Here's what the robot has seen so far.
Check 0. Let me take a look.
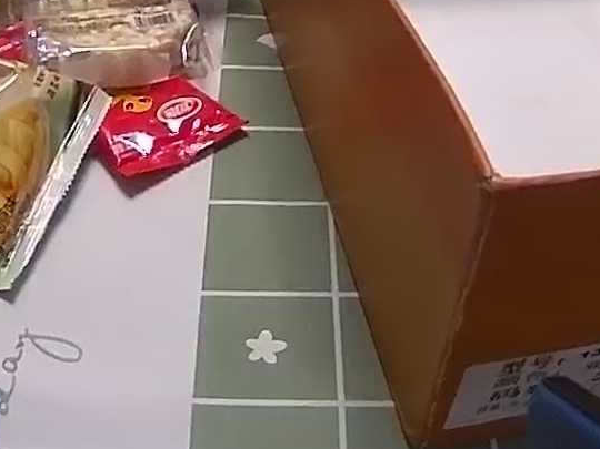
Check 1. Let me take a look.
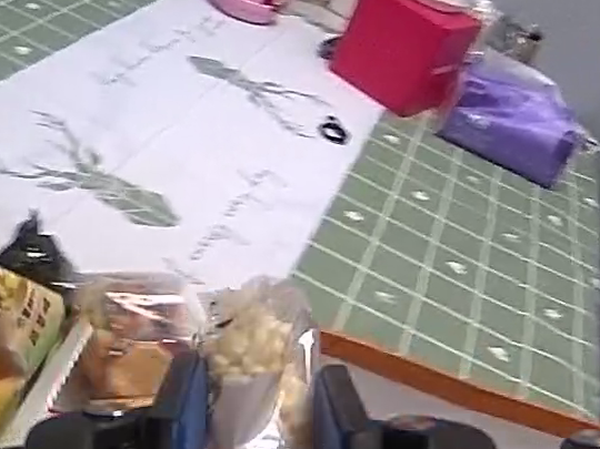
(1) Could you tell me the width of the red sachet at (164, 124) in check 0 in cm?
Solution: Around 6.0 centimetres.
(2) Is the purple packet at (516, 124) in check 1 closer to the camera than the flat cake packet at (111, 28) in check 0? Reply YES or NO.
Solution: NO.
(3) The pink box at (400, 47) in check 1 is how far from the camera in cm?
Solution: Around 91.3 centimetres.
